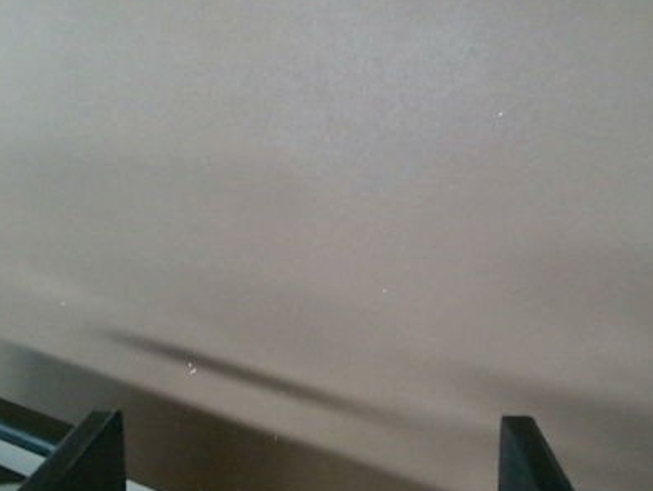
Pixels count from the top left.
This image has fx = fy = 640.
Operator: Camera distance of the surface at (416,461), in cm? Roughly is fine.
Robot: 32 cm.
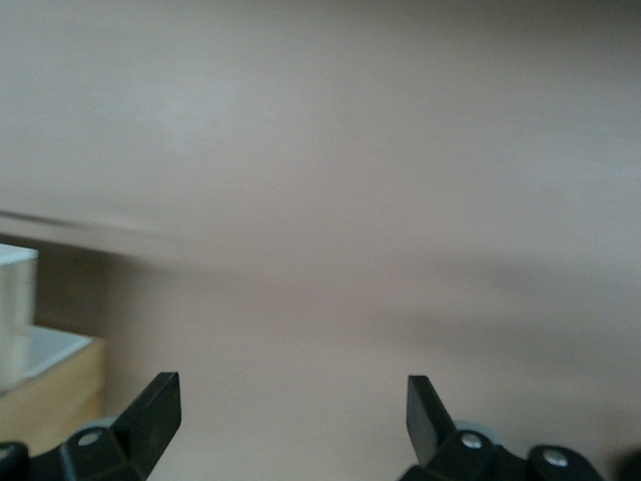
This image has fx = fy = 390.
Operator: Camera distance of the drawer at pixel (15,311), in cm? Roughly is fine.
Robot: 40 cm.
